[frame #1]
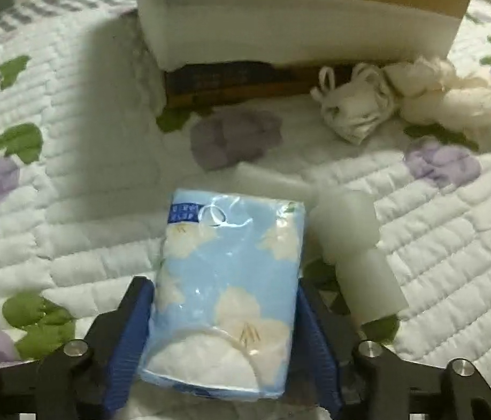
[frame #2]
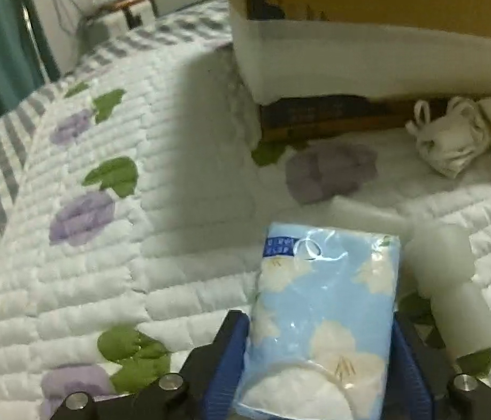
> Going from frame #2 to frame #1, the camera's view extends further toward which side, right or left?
Right.
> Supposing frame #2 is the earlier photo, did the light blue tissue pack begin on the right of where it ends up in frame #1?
Yes.
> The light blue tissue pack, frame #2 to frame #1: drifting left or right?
Left.
